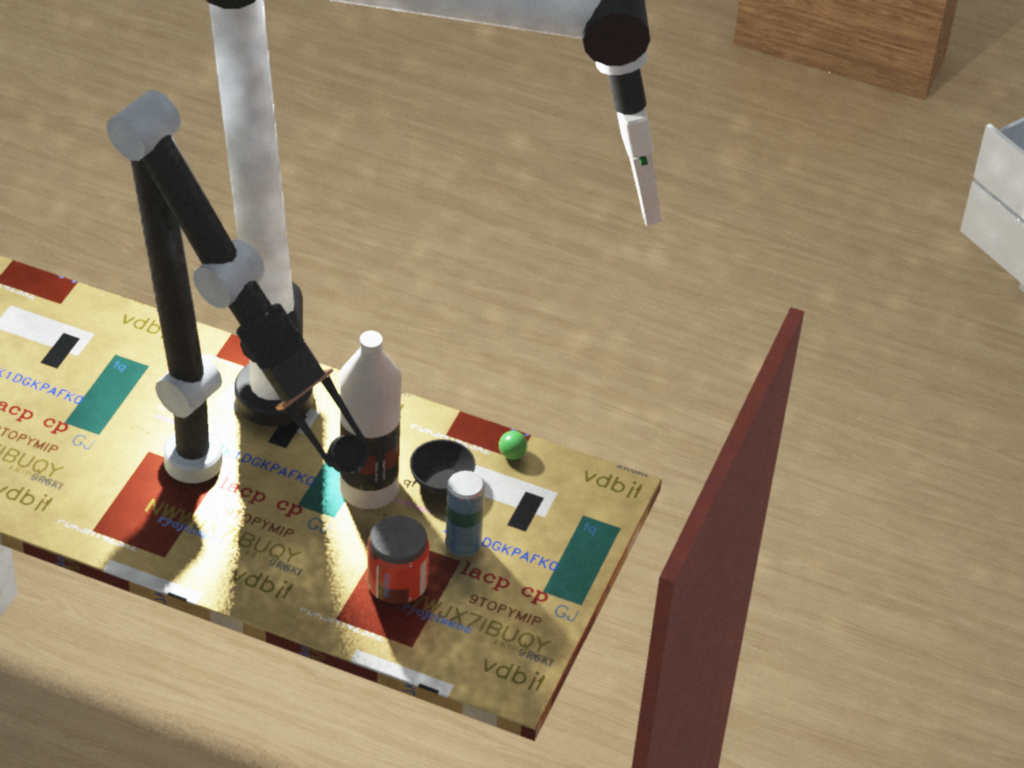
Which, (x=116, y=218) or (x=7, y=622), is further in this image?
(x=116, y=218)

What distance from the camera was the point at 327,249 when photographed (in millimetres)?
5389

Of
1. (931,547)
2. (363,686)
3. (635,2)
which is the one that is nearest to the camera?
(635,2)

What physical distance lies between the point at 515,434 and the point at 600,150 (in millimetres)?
2000

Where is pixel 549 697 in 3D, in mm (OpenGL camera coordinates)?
(52, -432, -3478)

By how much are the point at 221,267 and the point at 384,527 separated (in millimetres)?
448

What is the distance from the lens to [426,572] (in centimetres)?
356.5

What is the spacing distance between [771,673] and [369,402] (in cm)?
141.6

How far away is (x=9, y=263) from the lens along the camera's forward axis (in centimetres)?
401.4

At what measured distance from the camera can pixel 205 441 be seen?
3687 mm

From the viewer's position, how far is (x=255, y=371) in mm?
3760

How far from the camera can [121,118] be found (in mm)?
3266

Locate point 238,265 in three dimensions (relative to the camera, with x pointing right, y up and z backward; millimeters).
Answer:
(-367, 159, -3382)

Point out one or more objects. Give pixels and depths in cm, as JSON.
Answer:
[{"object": "cap", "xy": [348, 453], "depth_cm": 348.0}, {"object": "jar", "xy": [397, 559], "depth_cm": 350.5}]

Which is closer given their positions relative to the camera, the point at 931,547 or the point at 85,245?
the point at 931,547

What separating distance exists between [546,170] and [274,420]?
193.8 cm

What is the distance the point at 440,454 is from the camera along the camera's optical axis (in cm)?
375.6

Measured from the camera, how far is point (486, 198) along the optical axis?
5.526m
